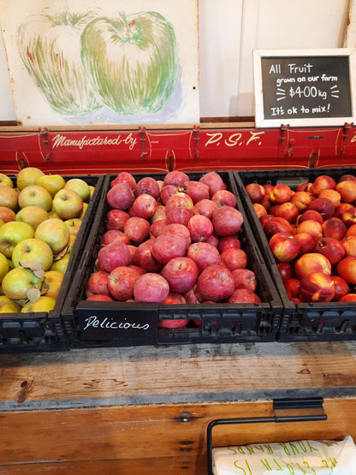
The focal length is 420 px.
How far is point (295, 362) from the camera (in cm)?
81.6
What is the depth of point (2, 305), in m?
0.865
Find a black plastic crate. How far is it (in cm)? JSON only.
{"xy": [148, 314], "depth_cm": 76.3}
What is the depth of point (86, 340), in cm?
80.9
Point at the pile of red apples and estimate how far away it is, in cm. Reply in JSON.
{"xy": [171, 244], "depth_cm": 88.2}
